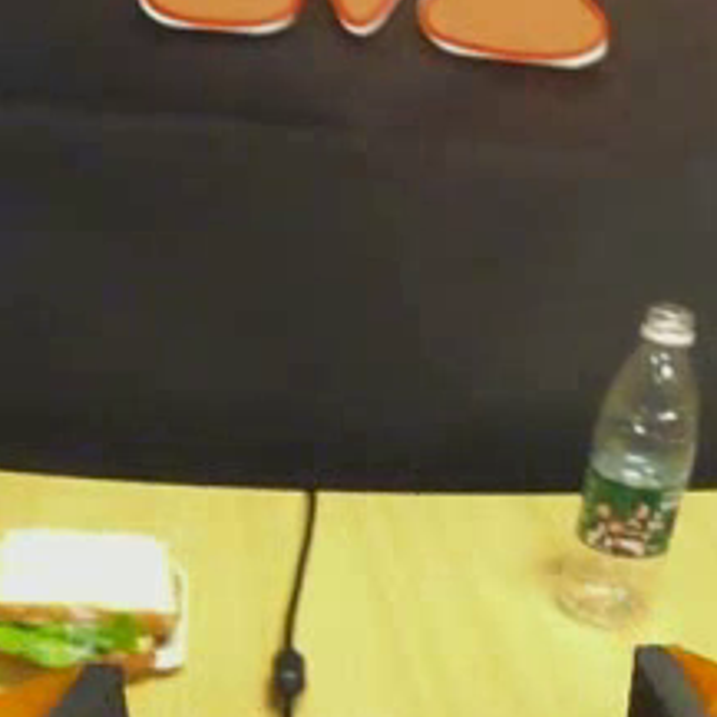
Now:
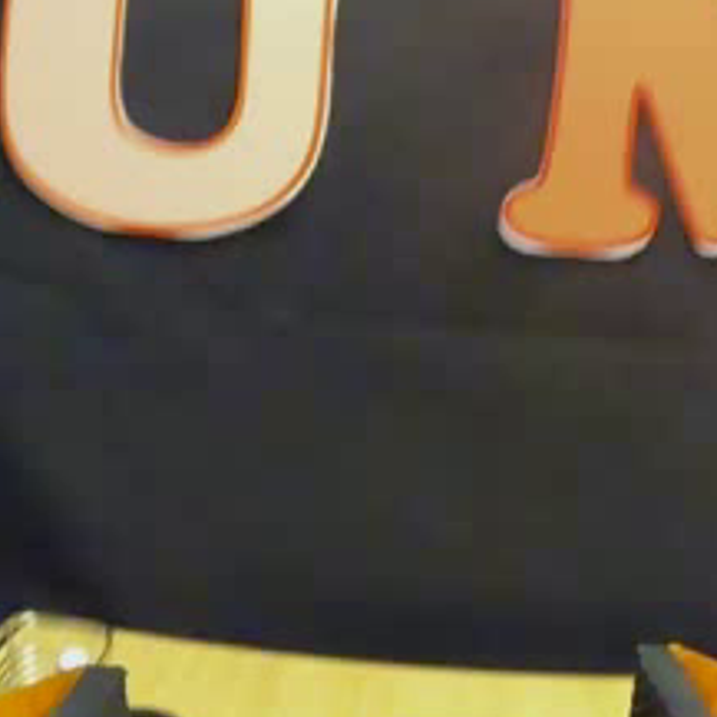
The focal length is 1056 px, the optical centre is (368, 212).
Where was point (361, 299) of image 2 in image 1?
[3, 79]
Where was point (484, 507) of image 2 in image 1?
[125, 304]
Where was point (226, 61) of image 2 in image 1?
out of view
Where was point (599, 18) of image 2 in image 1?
out of view
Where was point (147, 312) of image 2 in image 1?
out of view
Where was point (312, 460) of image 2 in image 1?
out of view
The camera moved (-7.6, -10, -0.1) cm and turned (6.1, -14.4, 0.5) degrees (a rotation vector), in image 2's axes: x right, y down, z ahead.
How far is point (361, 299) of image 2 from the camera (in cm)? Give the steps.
Match in image 1: (3, 79)
Lens distortion: too large to triangulate
Depth by eye ≈ 80.6 cm
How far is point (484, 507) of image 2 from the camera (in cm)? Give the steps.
Match in image 1: (125, 304)
Lens distortion: too large to triangulate
Depth by eye ≈ 82.0 cm
